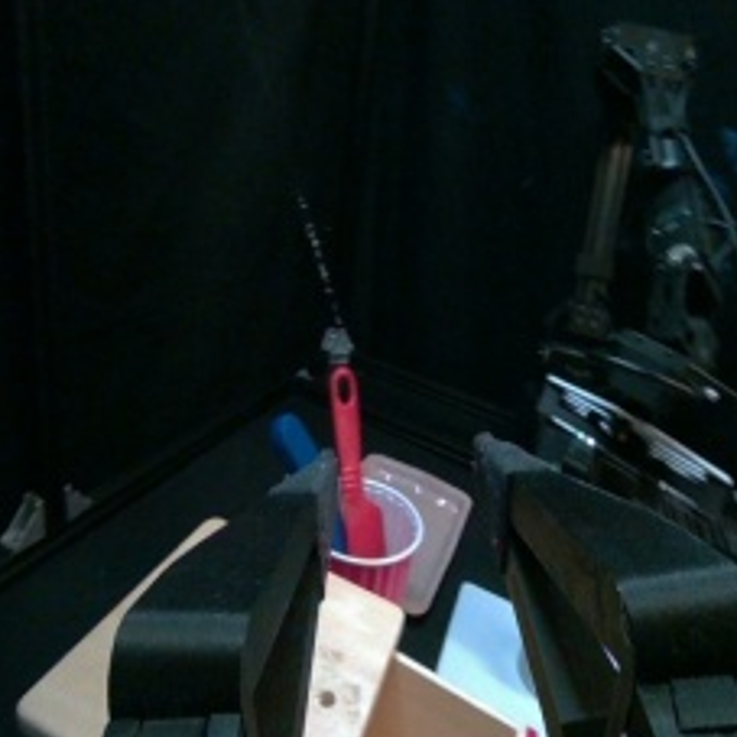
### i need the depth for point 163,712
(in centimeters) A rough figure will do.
6

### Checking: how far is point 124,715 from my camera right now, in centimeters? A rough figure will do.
6

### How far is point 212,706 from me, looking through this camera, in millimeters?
62

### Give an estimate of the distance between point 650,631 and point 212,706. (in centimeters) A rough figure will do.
5

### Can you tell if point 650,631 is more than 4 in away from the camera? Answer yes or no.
No

